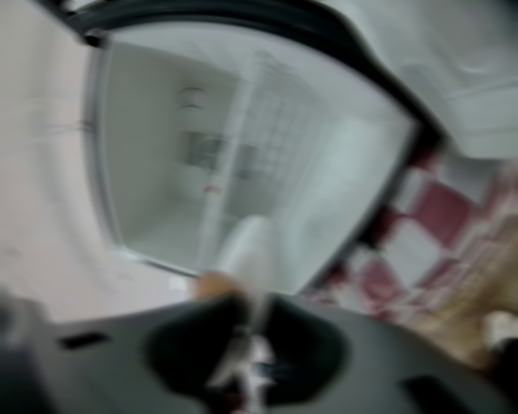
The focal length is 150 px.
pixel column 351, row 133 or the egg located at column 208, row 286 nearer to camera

the egg located at column 208, row 286

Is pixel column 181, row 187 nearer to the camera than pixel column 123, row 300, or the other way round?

pixel column 181, row 187

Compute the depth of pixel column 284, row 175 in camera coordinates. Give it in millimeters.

approx. 383 mm

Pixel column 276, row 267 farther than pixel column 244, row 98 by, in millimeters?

approx. 185 mm

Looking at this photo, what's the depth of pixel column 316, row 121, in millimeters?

approx. 318 mm

